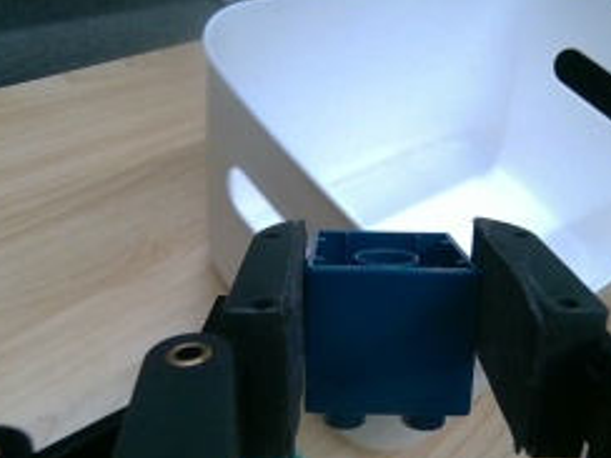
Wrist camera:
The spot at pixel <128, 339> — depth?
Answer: It's 28.8 centimeters away.
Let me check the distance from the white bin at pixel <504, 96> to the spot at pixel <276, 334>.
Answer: I get 36.9 centimeters.
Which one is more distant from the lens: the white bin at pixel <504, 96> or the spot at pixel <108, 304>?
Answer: I'd go with the white bin at pixel <504, 96>.
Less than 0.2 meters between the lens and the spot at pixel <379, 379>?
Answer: Yes.
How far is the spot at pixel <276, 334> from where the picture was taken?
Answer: Close to 7.3 centimeters.
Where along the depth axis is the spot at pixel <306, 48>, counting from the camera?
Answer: 27.5 centimeters or so.
